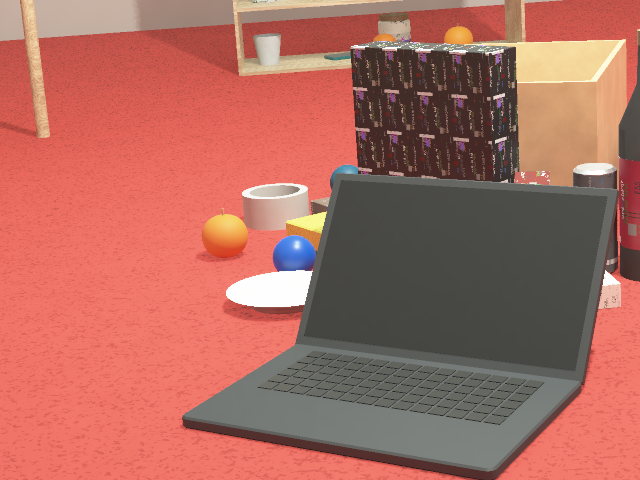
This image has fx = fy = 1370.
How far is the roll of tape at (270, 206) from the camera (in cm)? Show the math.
Actual size: about 9.8 cm
Opposite edges: (243, 209), (308, 204)
Size in pixels = sqrt((308 - 243)^2 + (209 - 204)^2) = 65 px
Depth = focal length * actual size / size in pixels = 1370 * 9.8 / 65 = 206.6 cm
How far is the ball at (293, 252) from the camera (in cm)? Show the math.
Actual size: about 4.6 cm
Opposite edges: (293, 235), (294, 270)
Size in pixels = sqrt((294 - 293)^2 + (270 - 235)^2) = 35 px
Depth = focal length * actual size / size in pixels = 1370 * 4.6 / 35 = 180.1 cm
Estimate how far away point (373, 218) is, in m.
1.507
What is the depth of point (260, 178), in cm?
237.7
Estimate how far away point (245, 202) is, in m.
2.043
